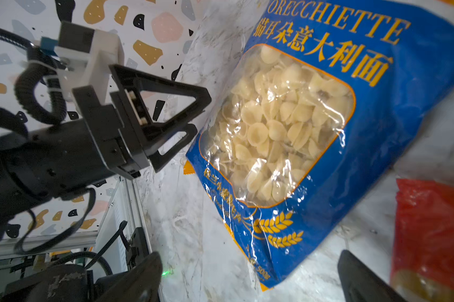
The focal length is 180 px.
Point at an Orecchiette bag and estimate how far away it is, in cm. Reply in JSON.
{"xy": [345, 69], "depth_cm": 10.9}
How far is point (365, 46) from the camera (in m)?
0.10
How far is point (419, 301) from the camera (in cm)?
8.8
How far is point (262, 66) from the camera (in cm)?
15.7
